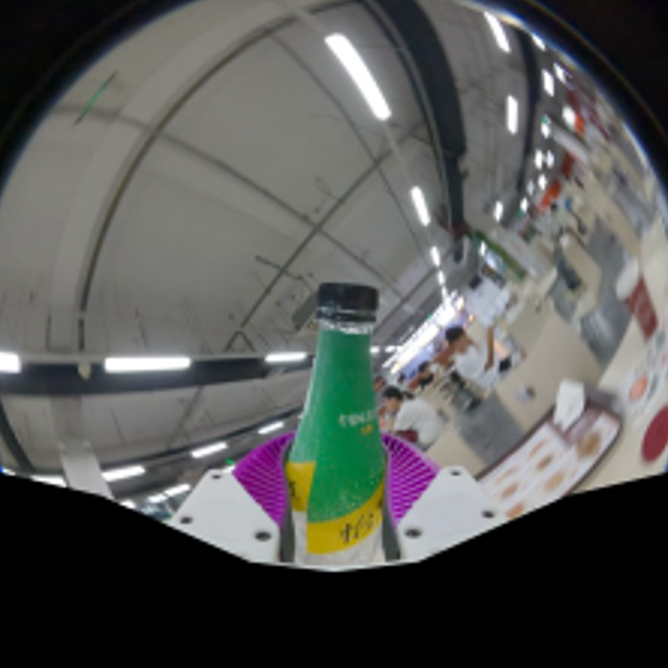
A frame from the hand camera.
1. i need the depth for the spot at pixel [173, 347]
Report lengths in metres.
~3.644 metres
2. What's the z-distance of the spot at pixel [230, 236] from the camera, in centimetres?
~313.3 centimetres
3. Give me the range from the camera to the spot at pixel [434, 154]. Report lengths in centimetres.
~364.3 centimetres
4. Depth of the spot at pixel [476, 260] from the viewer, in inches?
~272.1 inches
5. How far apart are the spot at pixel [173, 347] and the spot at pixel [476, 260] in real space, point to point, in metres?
~8.028 metres
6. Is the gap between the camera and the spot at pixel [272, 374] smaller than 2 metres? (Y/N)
N
